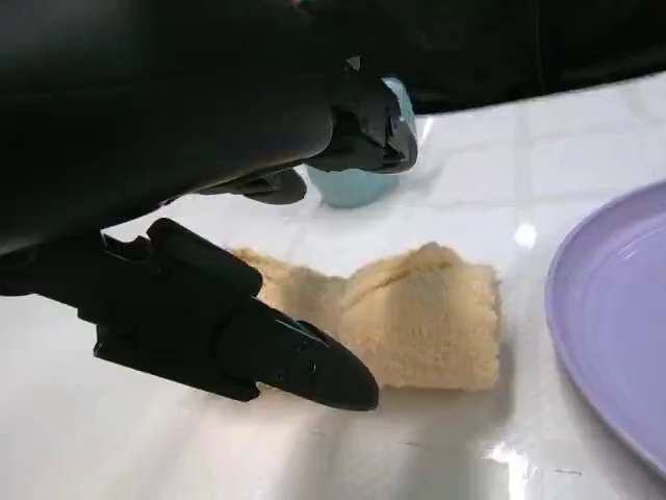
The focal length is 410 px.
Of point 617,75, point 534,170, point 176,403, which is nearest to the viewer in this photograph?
point 176,403

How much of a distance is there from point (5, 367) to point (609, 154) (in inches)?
21.45

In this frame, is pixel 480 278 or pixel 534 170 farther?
pixel 534 170

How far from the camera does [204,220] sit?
1.552ft

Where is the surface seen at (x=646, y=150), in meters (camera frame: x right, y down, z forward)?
(0.225, -0.074, 0.295)

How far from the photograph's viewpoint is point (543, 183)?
0.307 meters

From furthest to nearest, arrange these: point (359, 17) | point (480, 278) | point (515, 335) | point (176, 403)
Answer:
point (359, 17), point (176, 403), point (515, 335), point (480, 278)

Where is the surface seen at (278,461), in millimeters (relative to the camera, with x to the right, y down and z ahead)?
(-30, 106, 205)

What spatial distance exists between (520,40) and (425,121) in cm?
39.1

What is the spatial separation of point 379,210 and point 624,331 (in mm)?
207

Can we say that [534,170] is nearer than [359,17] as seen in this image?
Yes

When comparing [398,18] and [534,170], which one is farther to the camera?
[398,18]

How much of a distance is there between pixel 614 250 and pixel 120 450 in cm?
31.0

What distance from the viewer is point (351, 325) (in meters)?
0.191

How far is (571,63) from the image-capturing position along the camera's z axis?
705 millimetres

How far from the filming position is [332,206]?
391 millimetres

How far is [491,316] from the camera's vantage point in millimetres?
168

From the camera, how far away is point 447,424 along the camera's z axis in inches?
7.50

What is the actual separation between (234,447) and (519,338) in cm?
16.3

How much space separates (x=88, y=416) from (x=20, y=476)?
48mm

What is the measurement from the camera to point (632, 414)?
0.158 m

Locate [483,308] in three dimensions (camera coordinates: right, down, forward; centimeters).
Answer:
(6.0, 2.4, 16.9)

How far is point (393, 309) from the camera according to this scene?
184 millimetres
